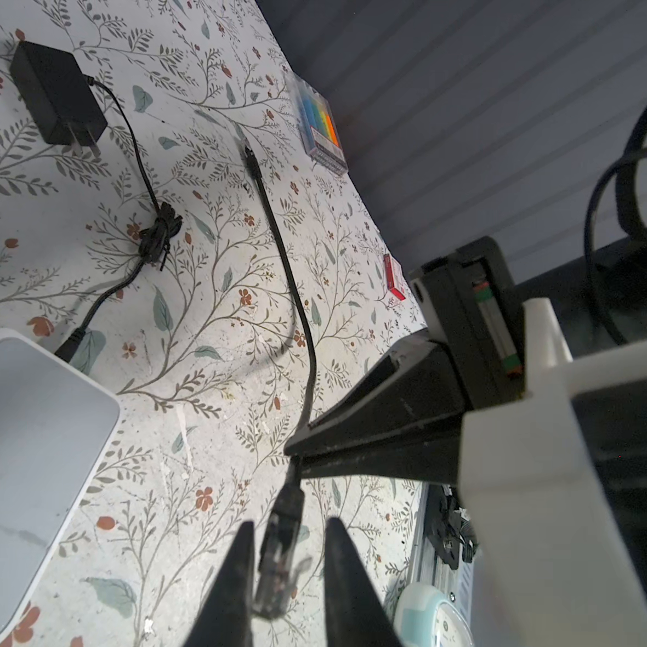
(1) From the tips of the fingers, how far is it to the black adapter at pixel x=46, y=74, in centimetres?
Solution: ~28.4 cm.
